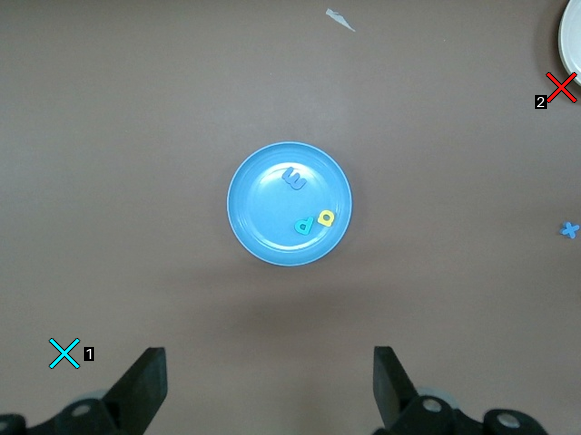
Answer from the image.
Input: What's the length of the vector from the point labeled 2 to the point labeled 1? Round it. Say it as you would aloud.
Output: Ninety-five centimetres
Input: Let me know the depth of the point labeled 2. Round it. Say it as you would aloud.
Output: Fifty-seven centimetres
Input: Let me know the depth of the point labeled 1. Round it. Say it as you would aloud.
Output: Sixty-one centimetres
